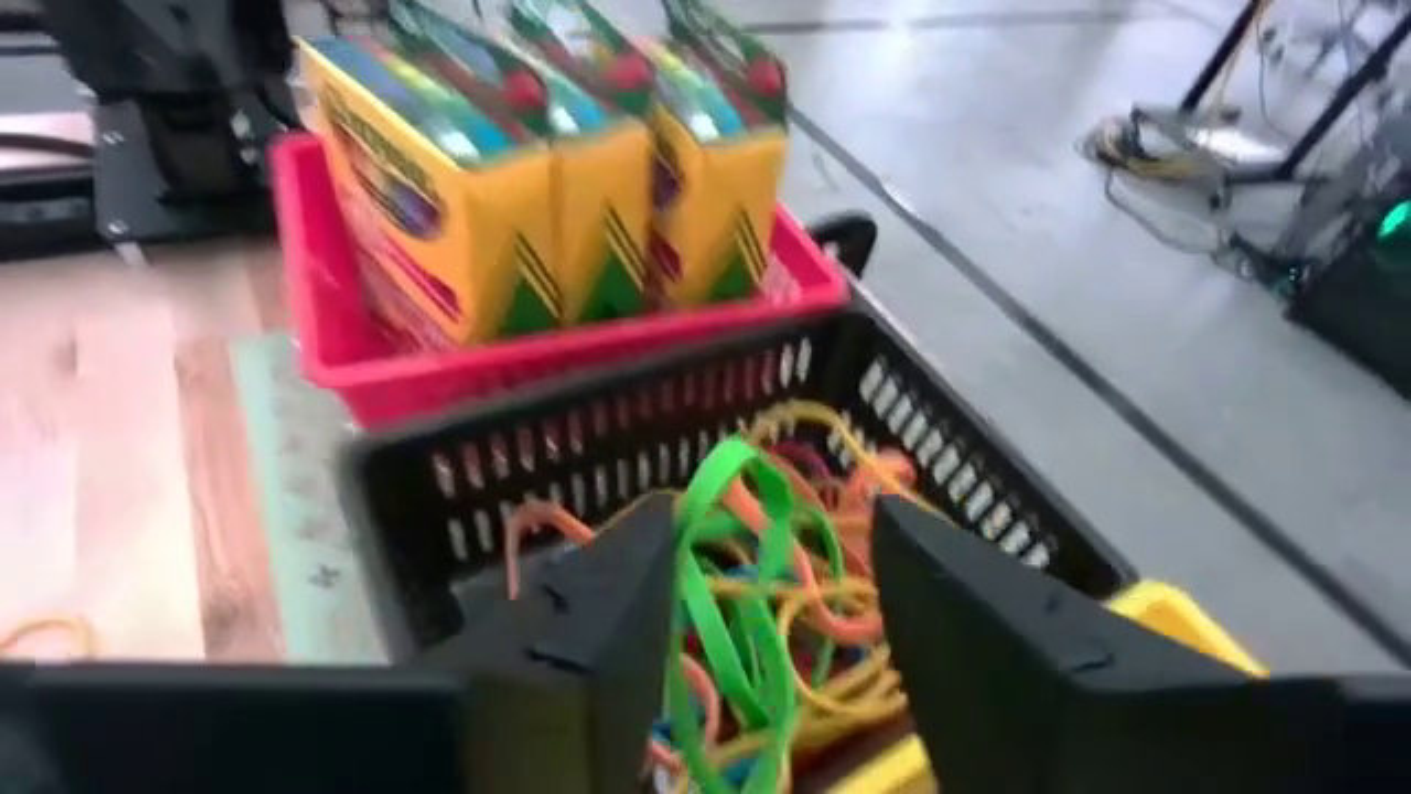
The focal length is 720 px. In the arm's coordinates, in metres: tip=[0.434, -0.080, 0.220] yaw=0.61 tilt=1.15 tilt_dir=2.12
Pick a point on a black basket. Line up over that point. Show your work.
Black basket: pixel (927, 451)
Spot straight below the gripper: (708, 704)
Error right in the picture ≈ 0.062 m
Error up in the picture ≈ 0.074 m
Picture right, in the arm's axes = (cos(yaw), sin(yaw)) = (cos(0.61), sin(0.61)) = (0.820, 0.573)
Picture up, in the arm's axes = (-sin(yaw), cos(yaw)) = (-0.573, 0.820)
Move = error right · picture right + error up · picture up = 0.062 · (0.820, 0.573) + 0.074 · (-0.573, 0.820) = (0.008, 0.096) m
Target = tip + move = (0.434, -0.080) + (0.008, 0.096) = (0.442, 0.016) m
Length of the move = √(0.008² + 0.096²) = 0.096 m
Lined up already (within 0.02 m)? 0.096 ≥ 0.02, so no
